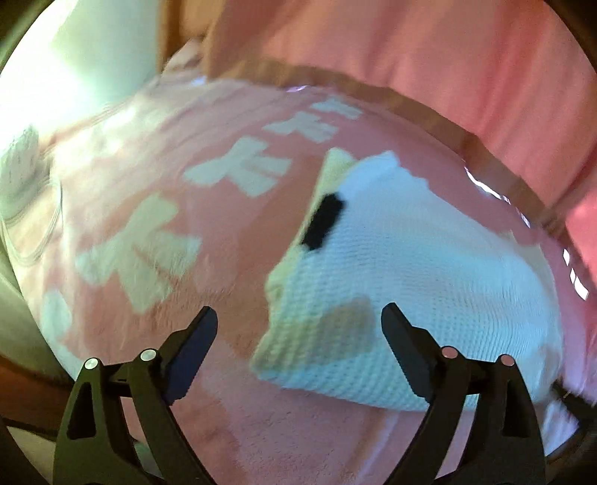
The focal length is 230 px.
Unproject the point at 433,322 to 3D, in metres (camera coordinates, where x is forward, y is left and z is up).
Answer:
(0.138, -0.099, -0.057)

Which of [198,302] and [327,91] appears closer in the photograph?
[198,302]

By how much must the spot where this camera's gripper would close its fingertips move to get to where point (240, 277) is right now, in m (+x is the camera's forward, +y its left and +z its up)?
(0.035, 0.041, 0.010)

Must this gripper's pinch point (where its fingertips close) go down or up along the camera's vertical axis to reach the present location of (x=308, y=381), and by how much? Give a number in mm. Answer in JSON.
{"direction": "down", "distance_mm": 39}

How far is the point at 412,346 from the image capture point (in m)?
0.075

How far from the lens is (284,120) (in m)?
0.321

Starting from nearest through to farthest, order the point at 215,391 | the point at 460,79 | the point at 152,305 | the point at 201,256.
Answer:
the point at 215,391 → the point at 152,305 → the point at 201,256 → the point at 460,79

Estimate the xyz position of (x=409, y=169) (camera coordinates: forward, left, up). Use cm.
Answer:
(30.7, -17.1, 11.3)

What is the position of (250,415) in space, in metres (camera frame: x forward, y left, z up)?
(0.108, 0.028, -0.103)

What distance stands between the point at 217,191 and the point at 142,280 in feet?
0.359

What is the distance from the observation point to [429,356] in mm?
65

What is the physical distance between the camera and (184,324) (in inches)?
5.35

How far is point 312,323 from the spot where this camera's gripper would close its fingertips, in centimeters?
1.6

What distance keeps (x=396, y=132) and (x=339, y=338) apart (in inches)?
16.73

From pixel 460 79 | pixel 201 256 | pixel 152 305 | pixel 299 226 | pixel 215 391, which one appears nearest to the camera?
pixel 215 391

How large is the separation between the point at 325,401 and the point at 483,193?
47.7 cm

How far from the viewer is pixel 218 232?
0.604 ft

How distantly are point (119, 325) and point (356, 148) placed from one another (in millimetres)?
346

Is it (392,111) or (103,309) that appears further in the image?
(392,111)

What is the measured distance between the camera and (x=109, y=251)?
5.94 inches

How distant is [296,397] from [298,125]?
1.114ft

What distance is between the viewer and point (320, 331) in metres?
0.118

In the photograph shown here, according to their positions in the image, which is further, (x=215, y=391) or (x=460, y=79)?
(x=460, y=79)

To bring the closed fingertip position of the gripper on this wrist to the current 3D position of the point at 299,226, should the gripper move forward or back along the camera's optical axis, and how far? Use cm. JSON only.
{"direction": "forward", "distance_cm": 7.3}

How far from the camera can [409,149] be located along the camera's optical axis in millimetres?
358

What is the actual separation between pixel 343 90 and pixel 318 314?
48.6 cm

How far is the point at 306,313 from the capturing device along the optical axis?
12.3 cm
